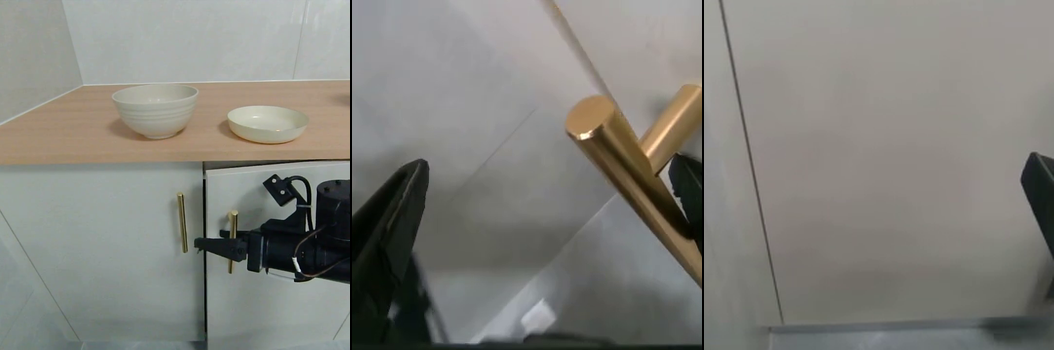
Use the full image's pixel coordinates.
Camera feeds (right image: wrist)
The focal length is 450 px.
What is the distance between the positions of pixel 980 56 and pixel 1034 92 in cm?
7.5

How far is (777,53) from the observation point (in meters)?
0.43

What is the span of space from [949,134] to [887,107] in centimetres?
7.9

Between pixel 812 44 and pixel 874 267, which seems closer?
pixel 812 44

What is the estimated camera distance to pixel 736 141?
483 mm

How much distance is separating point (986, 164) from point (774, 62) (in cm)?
26.8

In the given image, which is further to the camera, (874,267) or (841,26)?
(874,267)

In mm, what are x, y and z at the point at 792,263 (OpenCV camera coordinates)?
(-122, 124, 614)

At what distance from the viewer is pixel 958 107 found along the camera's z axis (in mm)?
485

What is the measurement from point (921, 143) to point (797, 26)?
0.18 metres

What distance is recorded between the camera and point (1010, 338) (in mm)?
795

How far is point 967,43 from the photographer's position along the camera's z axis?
441 mm

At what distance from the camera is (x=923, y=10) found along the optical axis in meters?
0.42

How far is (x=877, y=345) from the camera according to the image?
77.0cm

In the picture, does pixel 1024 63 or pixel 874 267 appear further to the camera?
pixel 874 267

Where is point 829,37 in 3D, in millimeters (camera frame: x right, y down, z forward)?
(-48, -129, 422)

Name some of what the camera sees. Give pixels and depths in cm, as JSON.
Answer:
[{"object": "white cabinet panel", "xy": [912, 145], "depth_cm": 50.9}]

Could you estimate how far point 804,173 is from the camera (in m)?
0.52
